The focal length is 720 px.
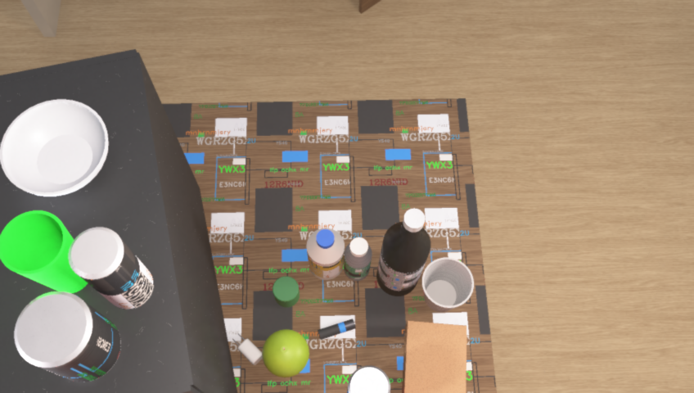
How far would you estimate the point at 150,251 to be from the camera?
2.734 ft

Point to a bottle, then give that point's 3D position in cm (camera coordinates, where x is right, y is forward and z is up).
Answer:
[403,255], at (8.7, 109.7, -9.0)

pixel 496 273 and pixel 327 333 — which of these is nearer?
pixel 327 333

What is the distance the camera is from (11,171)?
83.6cm

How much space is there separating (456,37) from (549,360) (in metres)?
1.138

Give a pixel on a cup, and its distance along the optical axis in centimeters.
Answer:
(447,284), 129.4 centimeters

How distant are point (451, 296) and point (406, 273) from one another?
0.175 meters

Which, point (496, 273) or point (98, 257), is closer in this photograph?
point (98, 257)

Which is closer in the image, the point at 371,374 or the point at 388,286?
the point at 371,374

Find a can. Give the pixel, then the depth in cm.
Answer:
(67,337), 68.5 cm

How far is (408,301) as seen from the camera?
128.5 cm

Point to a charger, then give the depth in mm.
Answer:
(250, 351), 1219 mm

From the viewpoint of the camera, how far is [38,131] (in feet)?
2.867

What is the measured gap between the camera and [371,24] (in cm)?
252.5

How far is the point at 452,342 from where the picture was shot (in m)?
1.208

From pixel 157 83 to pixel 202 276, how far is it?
1.485 meters

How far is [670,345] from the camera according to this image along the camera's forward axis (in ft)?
6.943

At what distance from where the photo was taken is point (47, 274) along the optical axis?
0.722m

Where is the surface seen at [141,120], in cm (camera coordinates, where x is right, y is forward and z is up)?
(-25.8, 89.8, 9.5)

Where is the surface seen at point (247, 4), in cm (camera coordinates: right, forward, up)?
(-35.4, 254.9, 68.3)

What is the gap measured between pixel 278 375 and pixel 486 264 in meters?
1.150
